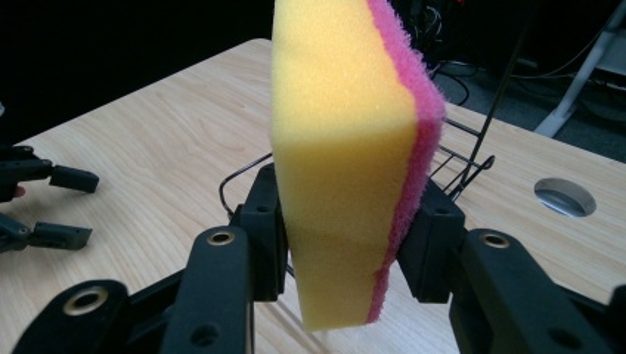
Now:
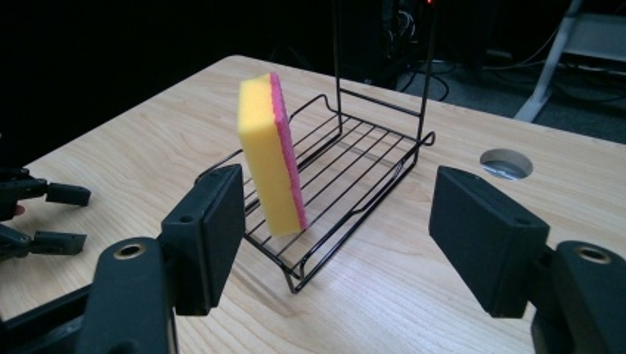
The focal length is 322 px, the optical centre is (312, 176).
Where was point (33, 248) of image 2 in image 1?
[32, 241]
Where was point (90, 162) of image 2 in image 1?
[100, 143]
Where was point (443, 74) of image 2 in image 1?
[464, 77]
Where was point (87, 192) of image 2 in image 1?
[96, 178]
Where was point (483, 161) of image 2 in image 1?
[536, 190]
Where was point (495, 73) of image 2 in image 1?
[518, 81]
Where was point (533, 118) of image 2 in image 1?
[554, 134]
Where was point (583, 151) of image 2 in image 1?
out of view
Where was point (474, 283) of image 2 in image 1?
on the gripper
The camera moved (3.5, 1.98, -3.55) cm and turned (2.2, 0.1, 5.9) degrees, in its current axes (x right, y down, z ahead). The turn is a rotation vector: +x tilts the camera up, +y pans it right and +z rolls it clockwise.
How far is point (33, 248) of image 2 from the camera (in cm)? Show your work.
Match in image 1: (32, 241)
Lens distortion: small
With the camera's turn undone = (32, 241) rotated by (-2.2, -0.1, -5.9) degrees = (37, 283)
Parallax in y = 283 - 248 = 35 px
Pixels from centre = 283 - 176 = 107 px
Depth = (focal length * move down - pixels from centre * move ahead) / parallax = (322 * 1.98 - 107 * (-3.55)) / 35 = (637.56 - (-379.85)) / 35 = 1017.41 / 35 = 29.1 cm
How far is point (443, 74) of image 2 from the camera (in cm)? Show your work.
Match in image 1: (464, 77)
Lens distortion: small
With the camera's turn undone = (464, 77) rotated by (-2.2, -0.1, -5.9) degrees = (451, 76)
Parallax in x = 451 - 443 = 8 px, too small to triangulate
Estimated depth ≈ 180.9 cm
